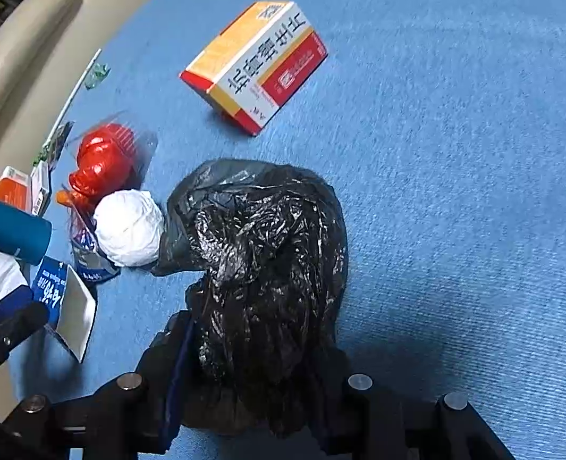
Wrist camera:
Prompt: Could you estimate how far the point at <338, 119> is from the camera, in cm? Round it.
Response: about 18 cm

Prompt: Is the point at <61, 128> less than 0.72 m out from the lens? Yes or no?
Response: yes

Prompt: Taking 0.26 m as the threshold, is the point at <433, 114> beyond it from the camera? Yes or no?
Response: no

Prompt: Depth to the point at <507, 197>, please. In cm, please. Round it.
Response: about 12 cm

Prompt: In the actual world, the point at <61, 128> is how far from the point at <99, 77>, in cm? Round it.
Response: about 11 cm

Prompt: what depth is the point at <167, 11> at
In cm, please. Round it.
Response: about 43 cm

